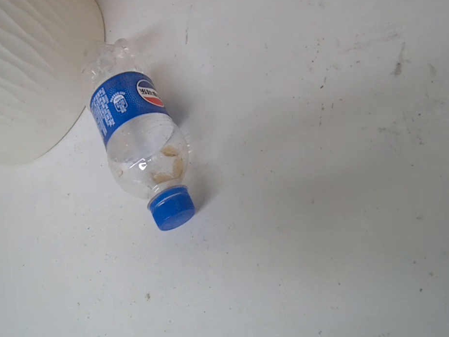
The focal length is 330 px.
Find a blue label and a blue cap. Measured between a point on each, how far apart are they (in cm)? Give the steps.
Blue label: at (127, 98), depth: about 24.4 cm
Blue cap: at (172, 204), depth: about 22.7 cm
Difference in the image plane: about 8.0 cm
Depth difference = 24.4 - 22.7 = 1.7 cm
Straight-line distance = sqrt(difference in the image plane^2 + depth difference^2) = sqrt(8.0^2 + 1.7^2) = 8.2 cm
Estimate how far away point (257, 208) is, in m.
0.235
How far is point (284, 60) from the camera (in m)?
0.253
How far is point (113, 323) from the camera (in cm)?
26.8
